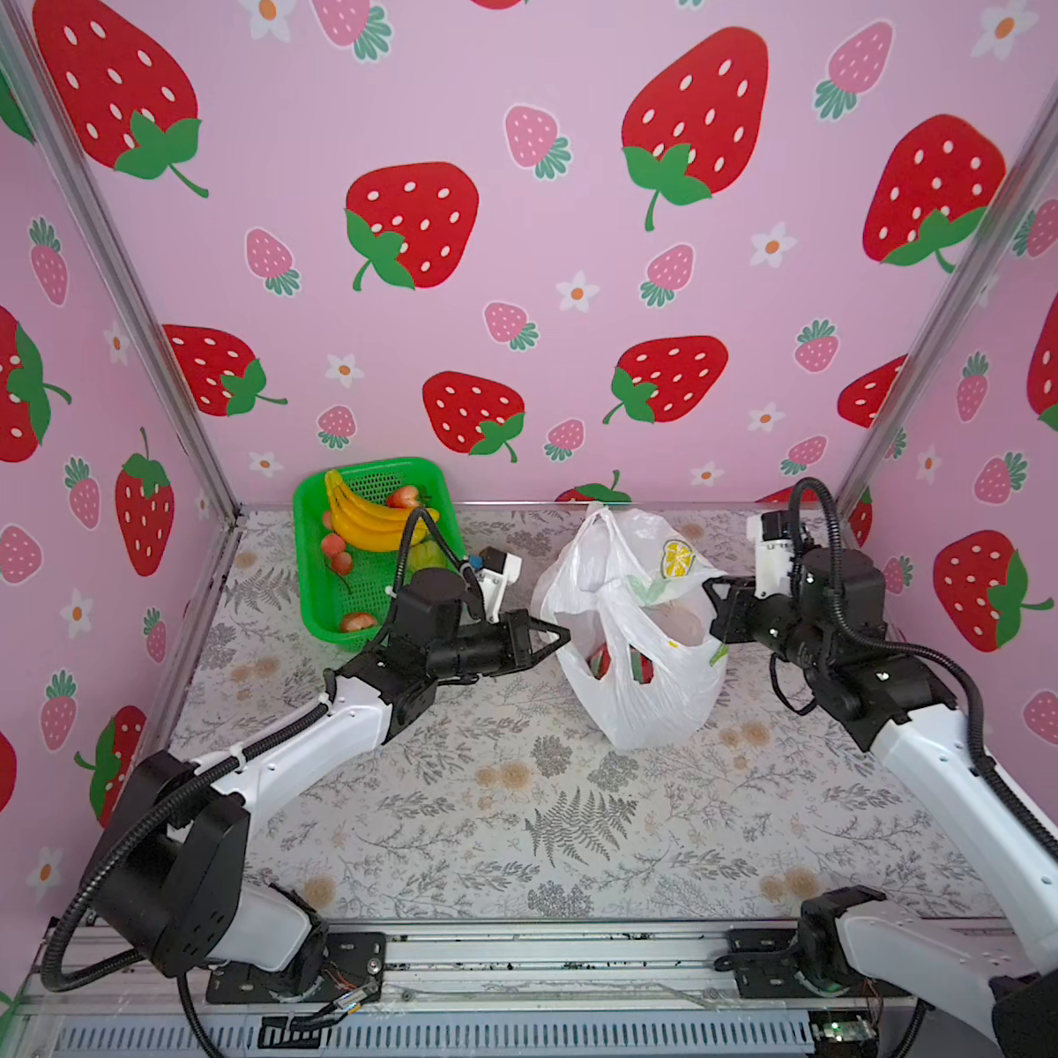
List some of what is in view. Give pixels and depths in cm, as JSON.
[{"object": "red fake cherries", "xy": [333, 546], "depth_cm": 113.3}]
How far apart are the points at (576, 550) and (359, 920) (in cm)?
53.3
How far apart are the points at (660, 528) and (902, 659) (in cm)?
33.3
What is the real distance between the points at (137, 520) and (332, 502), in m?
0.305
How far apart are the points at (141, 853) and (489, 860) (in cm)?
48.6
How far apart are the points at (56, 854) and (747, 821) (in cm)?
88.4
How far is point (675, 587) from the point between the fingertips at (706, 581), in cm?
3.7
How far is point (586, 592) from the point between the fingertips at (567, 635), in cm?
6.2
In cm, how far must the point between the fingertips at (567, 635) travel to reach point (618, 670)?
8.9
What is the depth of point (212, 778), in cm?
46.3
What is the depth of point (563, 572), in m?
0.778
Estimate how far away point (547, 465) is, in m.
1.202
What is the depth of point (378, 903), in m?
0.805
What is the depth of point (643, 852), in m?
0.842
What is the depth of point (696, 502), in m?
1.283
